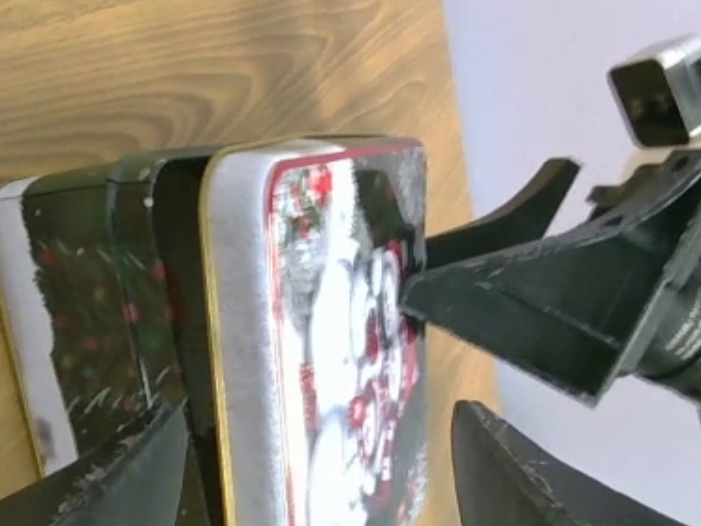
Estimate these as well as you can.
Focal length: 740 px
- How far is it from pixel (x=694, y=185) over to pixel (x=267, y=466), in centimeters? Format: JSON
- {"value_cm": 18.3}
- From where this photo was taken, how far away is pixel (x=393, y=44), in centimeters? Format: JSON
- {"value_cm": 50.3}
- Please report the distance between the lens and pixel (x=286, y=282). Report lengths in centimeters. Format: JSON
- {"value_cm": 17.0}
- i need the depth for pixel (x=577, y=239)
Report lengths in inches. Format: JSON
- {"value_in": 10.2}
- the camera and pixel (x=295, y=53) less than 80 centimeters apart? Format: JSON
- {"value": true}
